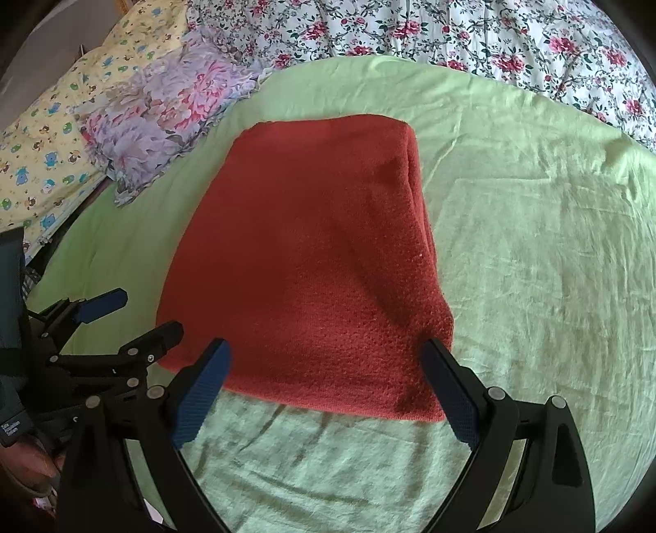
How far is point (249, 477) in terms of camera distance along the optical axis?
136 millimetres

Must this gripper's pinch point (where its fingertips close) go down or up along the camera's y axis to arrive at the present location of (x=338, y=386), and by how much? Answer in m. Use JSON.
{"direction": "down", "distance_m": 0.033}

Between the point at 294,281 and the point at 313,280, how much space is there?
0.55 inches

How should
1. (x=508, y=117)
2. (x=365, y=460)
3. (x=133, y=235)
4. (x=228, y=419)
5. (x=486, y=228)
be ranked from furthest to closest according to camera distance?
(x=133, y=235) → (x=508, y=117) → (x=486, y=228) → (x=228, y=419) → (x=365, y=460)

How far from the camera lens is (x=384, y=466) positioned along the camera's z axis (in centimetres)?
12.7

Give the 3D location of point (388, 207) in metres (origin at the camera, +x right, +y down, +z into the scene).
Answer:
(0.045, -0.046, 0.177)

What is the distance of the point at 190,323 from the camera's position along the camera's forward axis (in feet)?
0.601

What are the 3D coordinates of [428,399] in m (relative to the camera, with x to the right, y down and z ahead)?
(0.058, 0.073, 0.122)

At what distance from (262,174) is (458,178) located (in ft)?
0.669

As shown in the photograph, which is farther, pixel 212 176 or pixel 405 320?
pixel 212 176

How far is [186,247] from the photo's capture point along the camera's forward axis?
22.4 centimetres

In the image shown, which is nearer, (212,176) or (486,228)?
(486,228)

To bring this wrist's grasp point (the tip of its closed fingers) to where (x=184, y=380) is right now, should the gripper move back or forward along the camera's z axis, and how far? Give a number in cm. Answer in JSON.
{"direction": "back", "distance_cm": 5.6}

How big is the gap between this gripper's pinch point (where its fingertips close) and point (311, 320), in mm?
36

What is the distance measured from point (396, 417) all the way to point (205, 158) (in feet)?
1.383

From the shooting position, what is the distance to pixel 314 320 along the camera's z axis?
0.532 feet

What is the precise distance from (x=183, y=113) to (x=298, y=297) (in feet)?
1.518

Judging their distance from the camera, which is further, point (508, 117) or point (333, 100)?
point (333, 100)

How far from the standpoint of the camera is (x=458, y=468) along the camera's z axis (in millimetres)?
112

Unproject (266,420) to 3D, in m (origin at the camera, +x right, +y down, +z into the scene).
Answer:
(-0.044, 0.110, 0.160)

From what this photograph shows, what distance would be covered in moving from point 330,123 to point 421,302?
22.8 centimetres

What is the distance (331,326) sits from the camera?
0.157 meters

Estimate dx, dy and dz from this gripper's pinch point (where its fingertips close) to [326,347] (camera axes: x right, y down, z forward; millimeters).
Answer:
(-1, 11, 24)

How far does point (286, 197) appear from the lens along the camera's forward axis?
21.7cm

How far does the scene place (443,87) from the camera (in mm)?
266

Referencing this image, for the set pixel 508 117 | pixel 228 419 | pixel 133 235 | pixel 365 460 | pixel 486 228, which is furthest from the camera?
pixel 133 235

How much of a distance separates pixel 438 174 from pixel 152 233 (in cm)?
37.0
